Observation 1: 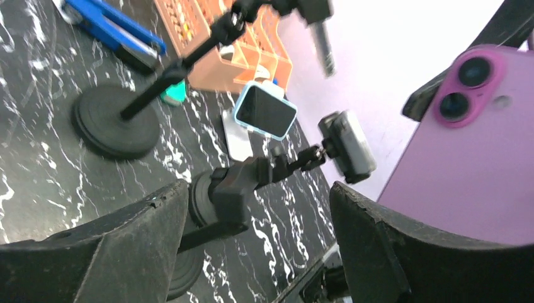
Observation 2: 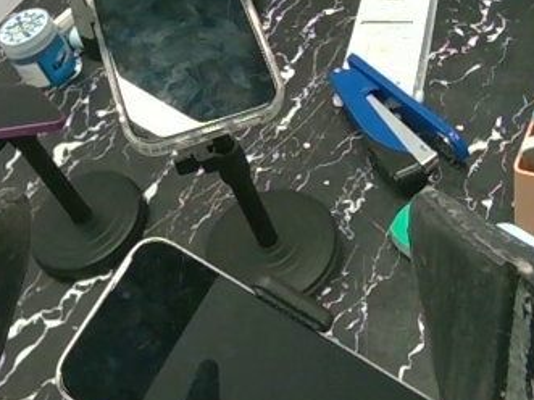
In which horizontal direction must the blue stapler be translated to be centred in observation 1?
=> right
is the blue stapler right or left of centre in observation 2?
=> right
